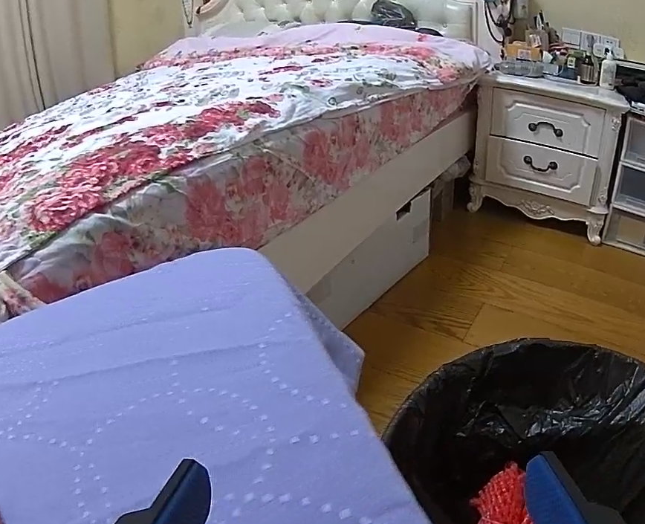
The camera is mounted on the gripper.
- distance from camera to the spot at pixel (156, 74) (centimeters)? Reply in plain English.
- Around 173 centimeters.
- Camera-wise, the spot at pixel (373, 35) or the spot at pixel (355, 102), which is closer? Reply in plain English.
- The spot at pixel (355, 102) is closer.
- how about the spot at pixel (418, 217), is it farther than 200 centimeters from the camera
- No.
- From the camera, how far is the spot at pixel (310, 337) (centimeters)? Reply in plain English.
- About 25 centimeters from the camera.
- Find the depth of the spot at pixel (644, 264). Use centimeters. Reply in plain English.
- Its depth is about 136 centimeters.
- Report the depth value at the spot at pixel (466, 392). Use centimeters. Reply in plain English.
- I'd say 31 centimeters.
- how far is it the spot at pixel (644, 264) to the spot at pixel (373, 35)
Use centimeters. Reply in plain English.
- 128 centimeters or so.
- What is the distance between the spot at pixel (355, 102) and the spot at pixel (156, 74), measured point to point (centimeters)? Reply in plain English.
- That's roughly 120 centimeters.
